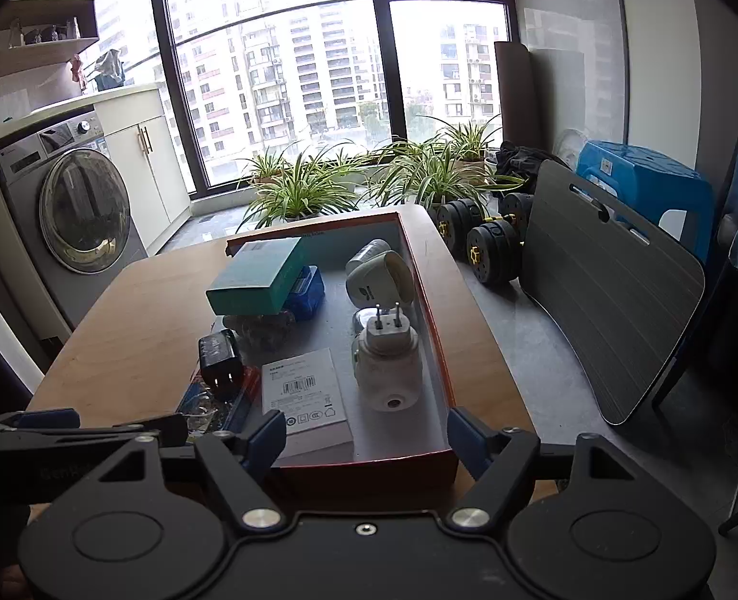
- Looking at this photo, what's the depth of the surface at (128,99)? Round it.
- Around 120 cm
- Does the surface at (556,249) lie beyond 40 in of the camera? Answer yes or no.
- No
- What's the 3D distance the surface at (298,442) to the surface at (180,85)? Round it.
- Around 210 cm
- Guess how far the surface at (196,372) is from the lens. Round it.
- Around 30 cm
